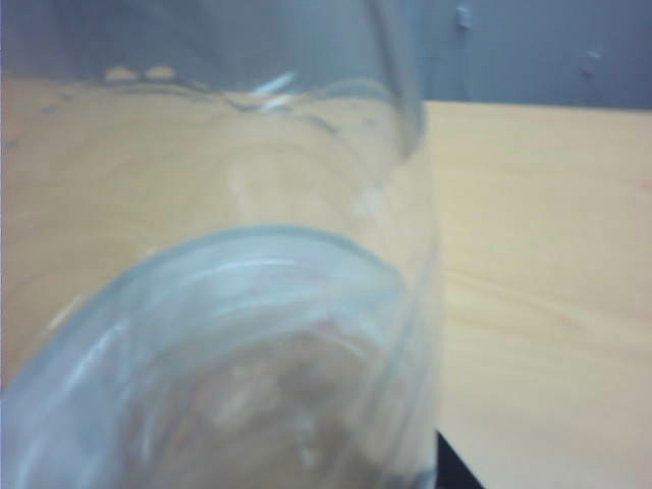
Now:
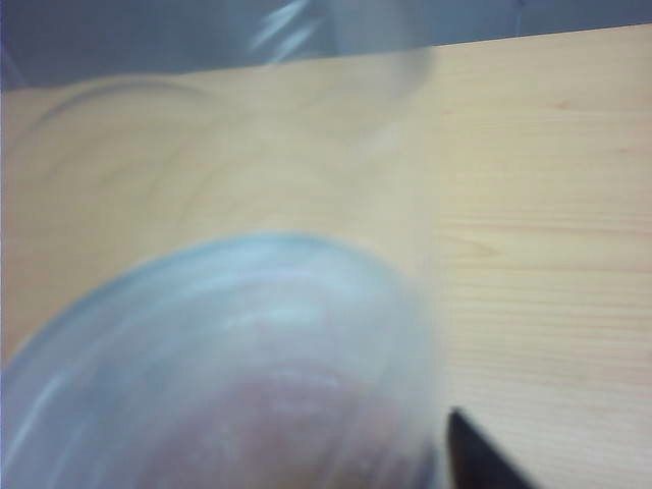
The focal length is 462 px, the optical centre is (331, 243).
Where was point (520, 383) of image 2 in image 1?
[605, 469]
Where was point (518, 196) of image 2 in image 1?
[602, 270]
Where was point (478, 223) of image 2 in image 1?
[560, 292]
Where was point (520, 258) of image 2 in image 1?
[605, 336]
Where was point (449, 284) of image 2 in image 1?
[530, 350]
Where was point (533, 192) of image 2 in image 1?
[618, 269]
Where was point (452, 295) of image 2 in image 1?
[533, 363]
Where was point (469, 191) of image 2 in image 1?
[550, 256]
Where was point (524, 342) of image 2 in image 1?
[610, 426]
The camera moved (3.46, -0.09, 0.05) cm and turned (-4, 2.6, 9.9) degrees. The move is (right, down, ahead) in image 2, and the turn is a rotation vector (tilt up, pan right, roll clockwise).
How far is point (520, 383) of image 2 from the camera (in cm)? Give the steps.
Same point in image 1: (605, 469)
Lens distortion: small
Corrected for the turn = (605, 469) rotated by (4, -2.6, -9.9) degrees = (601, 380)
Shift in x = 601 - 520 = 81 px
Pixels from centre = 601 - 331 = 270 px
Depth = (focal length * move right - pixels from centre * move ahead) / shift = (462 * 3.46 - 270 * 0.05) / 81 = (1598.52 - 13.5) / 81 = 1585.02 / 81 = 19.6 cm
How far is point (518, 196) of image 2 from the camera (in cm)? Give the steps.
Same point in image 1: (602, 270)
Lens distortion: small
Corrected for the turn = (602, 270) rotated by (4, -2.6, -9.9) degrees = (573, 193)
Shift in x = 573 - 518 = 55 px
Pixels from centre = 573 - 331 = 242 px
Depth = (focal length * move right - pixels from centre * move ahead) / shift = (462 * 3.46 - 242 * 0.05) / 55 = (1598.52 - 12.1) / 55 = 1586.42 / 55 = 28.8 cm
